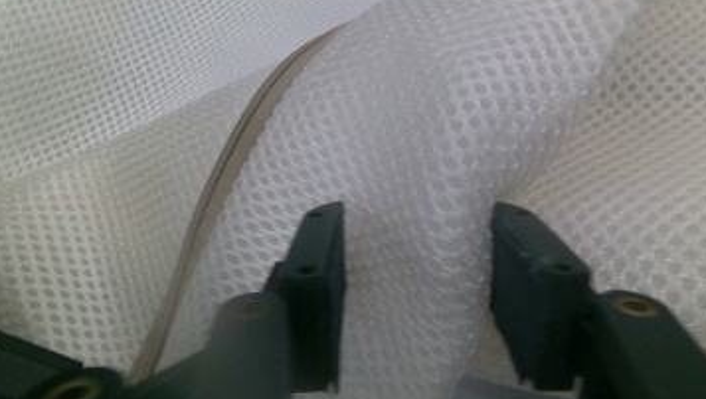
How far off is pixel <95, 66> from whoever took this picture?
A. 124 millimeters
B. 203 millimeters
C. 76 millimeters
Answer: B.
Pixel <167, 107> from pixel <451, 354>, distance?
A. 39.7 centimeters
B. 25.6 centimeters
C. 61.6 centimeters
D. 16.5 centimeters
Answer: D.
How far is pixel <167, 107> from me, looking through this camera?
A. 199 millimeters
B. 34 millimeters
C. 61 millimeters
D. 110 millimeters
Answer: A.
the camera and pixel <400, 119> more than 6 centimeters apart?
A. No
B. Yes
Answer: B.
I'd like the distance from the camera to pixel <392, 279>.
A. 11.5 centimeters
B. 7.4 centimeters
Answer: A.
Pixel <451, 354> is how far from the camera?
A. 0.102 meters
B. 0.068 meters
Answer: A.
